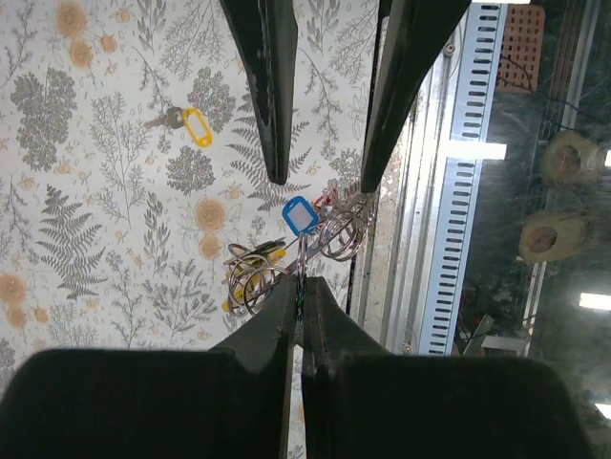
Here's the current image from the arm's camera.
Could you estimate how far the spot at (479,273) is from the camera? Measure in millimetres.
438 millimetres
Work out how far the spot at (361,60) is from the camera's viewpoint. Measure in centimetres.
41.5 centimetres
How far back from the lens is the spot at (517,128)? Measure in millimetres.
409 millimetres
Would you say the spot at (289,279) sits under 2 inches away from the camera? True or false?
false
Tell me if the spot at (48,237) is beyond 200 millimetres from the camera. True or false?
true
